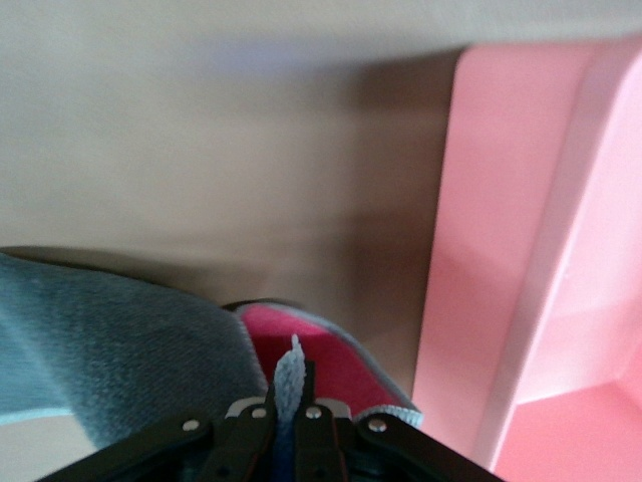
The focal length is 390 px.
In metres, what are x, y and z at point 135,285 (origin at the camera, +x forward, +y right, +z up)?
(0.197, -0.096, -0.022)

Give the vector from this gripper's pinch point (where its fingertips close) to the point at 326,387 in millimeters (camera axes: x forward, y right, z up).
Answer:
(16, 12, -7)

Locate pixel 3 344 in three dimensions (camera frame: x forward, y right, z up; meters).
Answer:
(0.194, -0.162, -0.052)

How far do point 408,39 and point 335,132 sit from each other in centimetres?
5.4

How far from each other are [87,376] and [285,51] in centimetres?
16.1

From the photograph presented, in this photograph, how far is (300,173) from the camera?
20.2cm

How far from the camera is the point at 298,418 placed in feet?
0.375

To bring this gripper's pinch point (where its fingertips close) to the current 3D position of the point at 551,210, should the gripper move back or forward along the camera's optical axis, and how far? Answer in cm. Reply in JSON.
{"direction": "back", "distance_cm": 2.7}

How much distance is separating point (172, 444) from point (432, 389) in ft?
0.669

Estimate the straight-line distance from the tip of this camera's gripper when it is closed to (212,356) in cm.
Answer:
4.0

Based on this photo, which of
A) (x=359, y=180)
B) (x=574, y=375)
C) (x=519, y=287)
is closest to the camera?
(x=519, y=287)

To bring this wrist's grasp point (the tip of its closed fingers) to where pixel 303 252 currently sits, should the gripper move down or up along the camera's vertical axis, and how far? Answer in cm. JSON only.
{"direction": "up", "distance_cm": 5.4}

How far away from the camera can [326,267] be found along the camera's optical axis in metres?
0.234

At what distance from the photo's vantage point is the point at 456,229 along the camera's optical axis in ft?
0.680

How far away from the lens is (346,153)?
20.2cm

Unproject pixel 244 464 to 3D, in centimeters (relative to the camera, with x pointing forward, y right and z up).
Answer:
(8.8, -1.8, -5.1)

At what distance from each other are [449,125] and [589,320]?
8.94 inches

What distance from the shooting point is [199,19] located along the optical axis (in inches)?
6.26

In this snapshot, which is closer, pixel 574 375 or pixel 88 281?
pixel 88 281

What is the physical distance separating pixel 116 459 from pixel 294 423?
1.82 inches

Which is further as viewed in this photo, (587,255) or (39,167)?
(587,255)

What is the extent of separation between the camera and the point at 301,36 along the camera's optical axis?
17.1 centimetres

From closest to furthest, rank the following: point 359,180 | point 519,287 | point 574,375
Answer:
point 519,287, point 359,180, point 574,375

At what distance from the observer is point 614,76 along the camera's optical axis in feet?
0.351

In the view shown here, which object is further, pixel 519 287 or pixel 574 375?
pixel 574 375

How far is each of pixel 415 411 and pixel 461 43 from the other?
0.171 meters

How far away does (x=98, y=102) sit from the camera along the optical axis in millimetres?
166
